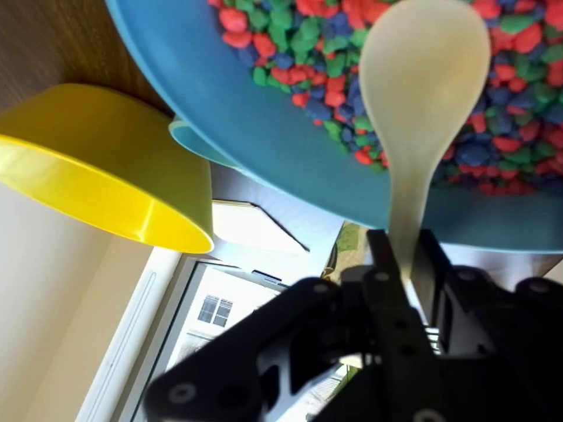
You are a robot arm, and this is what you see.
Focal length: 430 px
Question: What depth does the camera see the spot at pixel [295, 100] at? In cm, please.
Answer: 17.5 centimetres

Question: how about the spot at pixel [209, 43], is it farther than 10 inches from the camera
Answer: No

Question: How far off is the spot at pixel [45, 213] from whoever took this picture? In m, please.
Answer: 1.743 metres

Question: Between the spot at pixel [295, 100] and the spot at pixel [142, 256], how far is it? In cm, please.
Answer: 166.7 centimetres

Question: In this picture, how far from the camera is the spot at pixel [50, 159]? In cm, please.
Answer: 37.0 centimetres

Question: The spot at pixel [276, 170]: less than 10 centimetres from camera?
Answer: No

